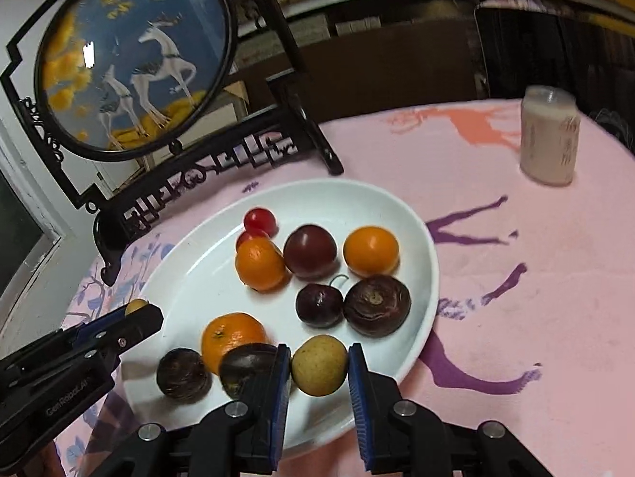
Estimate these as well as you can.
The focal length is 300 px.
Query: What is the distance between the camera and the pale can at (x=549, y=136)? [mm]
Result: About 183 mm.
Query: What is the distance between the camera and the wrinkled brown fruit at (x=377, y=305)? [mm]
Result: About 167 mm.
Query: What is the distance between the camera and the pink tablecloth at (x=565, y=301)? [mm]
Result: About 146 mm.
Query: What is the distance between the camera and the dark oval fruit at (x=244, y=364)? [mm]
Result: About 145 mm.
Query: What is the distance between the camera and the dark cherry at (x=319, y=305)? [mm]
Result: About 178 mm.
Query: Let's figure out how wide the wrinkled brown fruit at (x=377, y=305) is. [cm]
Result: Something like 3.9 cm.
